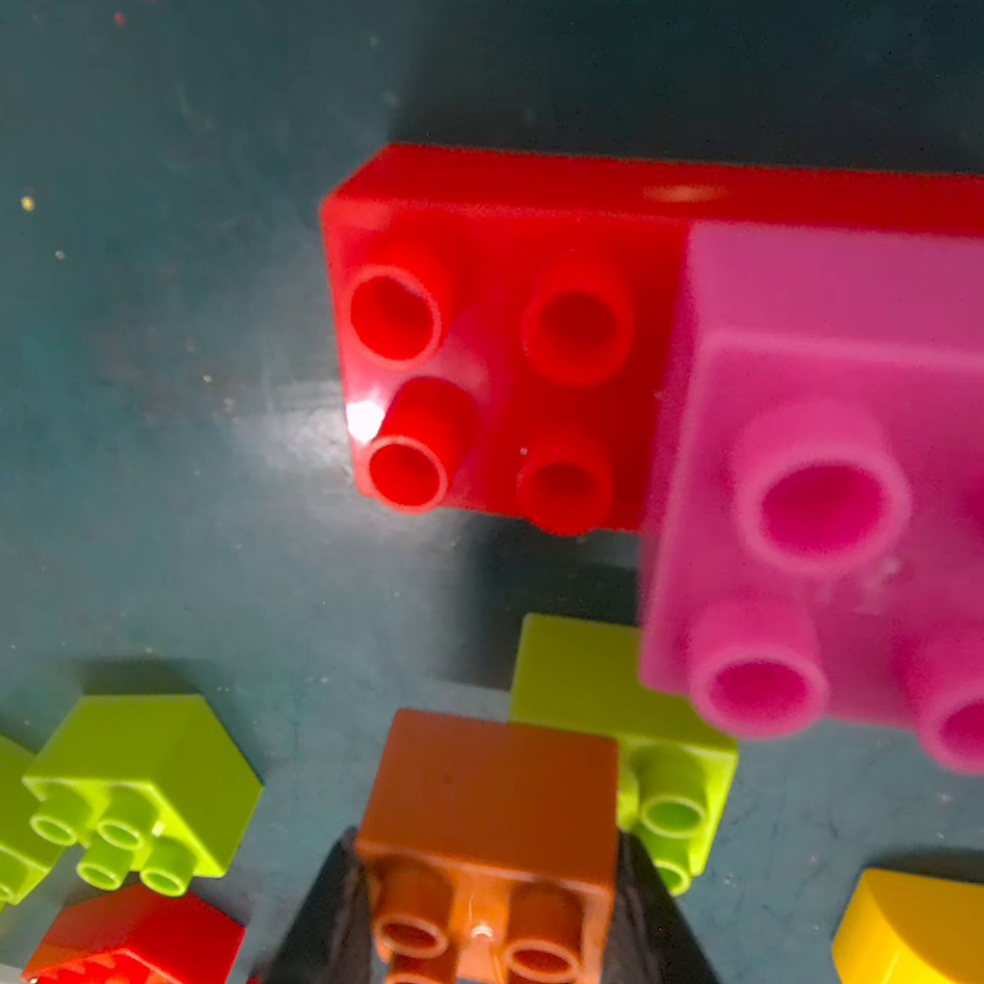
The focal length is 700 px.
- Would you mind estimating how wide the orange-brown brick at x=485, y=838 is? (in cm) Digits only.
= 3.0
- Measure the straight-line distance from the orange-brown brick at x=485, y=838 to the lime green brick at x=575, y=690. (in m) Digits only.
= 0.024
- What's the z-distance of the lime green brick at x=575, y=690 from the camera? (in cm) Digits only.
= 10.0
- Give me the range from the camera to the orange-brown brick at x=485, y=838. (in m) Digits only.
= 0.083
